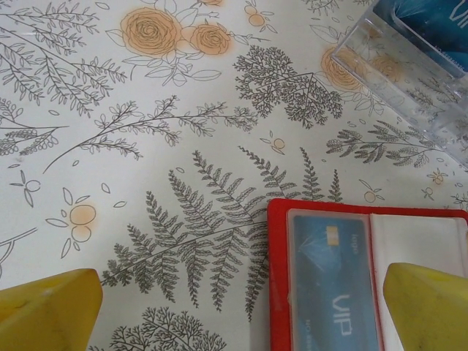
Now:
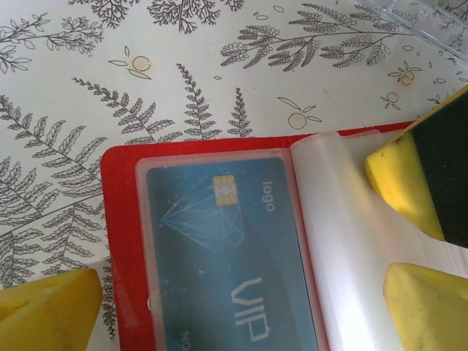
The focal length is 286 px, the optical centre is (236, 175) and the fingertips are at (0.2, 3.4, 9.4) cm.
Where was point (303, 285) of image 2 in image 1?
[371, 306]
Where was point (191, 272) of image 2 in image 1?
[312, 283]
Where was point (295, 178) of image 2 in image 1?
[370, 236]
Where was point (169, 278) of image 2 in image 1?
[300, 284]
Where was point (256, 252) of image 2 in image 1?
[347, 278]
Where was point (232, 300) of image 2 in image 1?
[333, 305]
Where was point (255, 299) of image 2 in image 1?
[345, 308]
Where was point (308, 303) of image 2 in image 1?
[374, 318]
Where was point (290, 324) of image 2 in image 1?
[363, 329]
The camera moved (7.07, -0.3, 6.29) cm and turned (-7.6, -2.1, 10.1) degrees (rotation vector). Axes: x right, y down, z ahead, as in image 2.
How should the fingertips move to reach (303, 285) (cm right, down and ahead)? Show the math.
Same point in image 1: (371, 306)
Lens distortion: small
With the camera's turn undone = (371, 306) rotated by (7.6, 2.1, -10.1) degrees = (395, 239)
Disparity in x = 395 - 303 = 92 px
Pixels from centre = 395 - 236 = 159 px
Depth = (focal length · move right - pixels from centre · move ahead) / disparity = (286 · 7.07 - 159 · 6.29) / 92 = (2022.02 - 1000.11) / 92 = 1021.91 / 92 = 11.1 cm
Right of the camera = (x - centre x) · depth / focal length = (303 - 236) · 11.1 / 286 = 2.6 cm
Down from the camera = (y - centre y) · depth / focal length = (285 - 175) · 11.1 / 286 = 4.3 cm
Offset = (right, down, depth) - fingertips = (2.6, 4.3, 11.1) - (0.2, 3.4, 9.4) = (2.4, 0.9, 1.7) cm
Between the fingers? maybe
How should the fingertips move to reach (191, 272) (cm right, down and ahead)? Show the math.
Same point in image 1: (312, 283)
Lens distortion: small
With the camera's turn undone = (312, 283) rotated by (7.6, 2.1, -10.1) degrees = (334, 227)
Disparity in x = 334 - 191 = 143 px
Pixels from centre = 334 - 236 = 98 px
Depth = (focal length · move right - pixels from centre · move ahead) / disparity = (286 · 7.07 - 98 · 6.29) / 143 = (2022.02 - 616.42) / 143 = 1405.6 / 143 = 9.8 cm
Right of the camera = (x - centre x) · depth / focal length = (191 - 236) · 9.8 / 286 = -1.5 cm
Down from the camera = (y - centre y) · depth / focal length = (272 - 175) · 9.8 / 286 = 3.3 cm
Offset = (right, down, depth) - fingertips = (-1.5, 3.3, 9.8) - (0.2, 3.4, 9.4) = (-1.7, -0.1, 0.4) cm
Between the fingers? yes
